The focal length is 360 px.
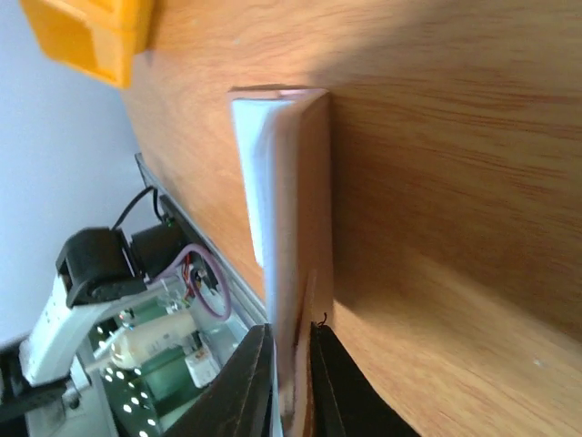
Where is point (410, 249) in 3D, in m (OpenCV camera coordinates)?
(0.038, 0.011, 0.111)

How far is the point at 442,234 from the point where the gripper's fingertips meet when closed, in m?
0.051

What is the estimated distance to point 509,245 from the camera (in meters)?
0.081

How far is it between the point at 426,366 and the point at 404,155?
0.254ft

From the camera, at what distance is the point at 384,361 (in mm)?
152

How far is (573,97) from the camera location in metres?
0.060

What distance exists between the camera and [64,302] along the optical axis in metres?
0.415

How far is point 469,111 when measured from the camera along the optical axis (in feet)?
0.254

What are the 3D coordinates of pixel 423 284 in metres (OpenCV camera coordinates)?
(0.042, 0.021, 0.112)

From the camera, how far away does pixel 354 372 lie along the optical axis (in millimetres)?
66

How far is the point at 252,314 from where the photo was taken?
33.8cm

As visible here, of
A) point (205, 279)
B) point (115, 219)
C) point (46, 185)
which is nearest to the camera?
point (205, 279)

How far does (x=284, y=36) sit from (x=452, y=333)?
11.4 centimetres

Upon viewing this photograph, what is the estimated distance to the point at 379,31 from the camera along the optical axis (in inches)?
3.55

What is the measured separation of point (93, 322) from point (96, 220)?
0.317m

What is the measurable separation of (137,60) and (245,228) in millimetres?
237

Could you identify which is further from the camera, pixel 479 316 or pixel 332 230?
pixel 332 230

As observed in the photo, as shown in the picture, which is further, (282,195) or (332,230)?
(332,230)

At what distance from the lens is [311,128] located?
0.323 feet

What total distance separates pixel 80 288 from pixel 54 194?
1.199 ft

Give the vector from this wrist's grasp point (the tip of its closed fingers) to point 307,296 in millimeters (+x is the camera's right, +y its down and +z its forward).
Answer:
(5, -12, 0)

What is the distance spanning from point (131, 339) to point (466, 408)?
2.572ft

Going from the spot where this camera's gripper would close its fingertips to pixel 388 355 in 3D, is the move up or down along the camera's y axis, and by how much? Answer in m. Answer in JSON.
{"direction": "down", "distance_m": 0.023}

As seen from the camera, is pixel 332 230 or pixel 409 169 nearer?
pixel 409 169

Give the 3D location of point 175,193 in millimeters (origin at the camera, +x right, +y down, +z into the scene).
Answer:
(-150, -30, 474)

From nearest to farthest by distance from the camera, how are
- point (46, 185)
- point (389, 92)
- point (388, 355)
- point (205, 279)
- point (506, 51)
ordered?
point (506, 51) → point (389, 92) → point (388, 355) → point (205, 279) → point (46, 185)

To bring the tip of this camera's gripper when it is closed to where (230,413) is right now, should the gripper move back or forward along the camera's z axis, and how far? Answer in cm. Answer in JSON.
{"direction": "back", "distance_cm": 4.1}
